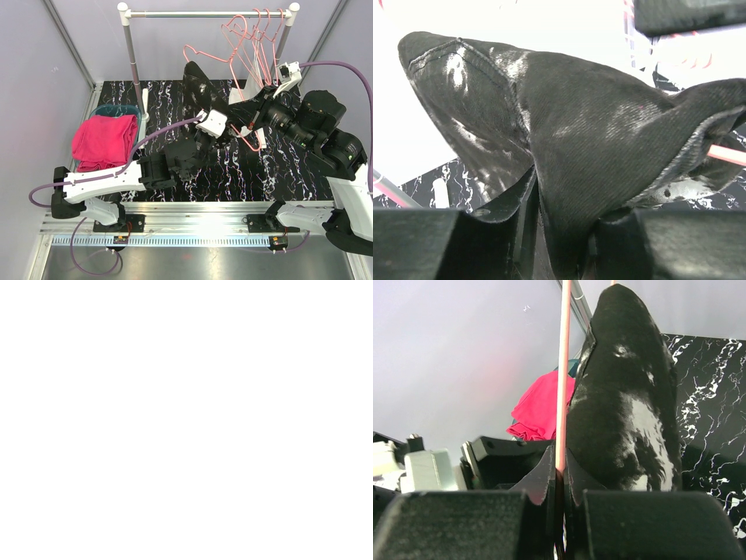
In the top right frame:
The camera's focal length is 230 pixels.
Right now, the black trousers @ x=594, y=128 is 68 millimetres from the gripper tips.
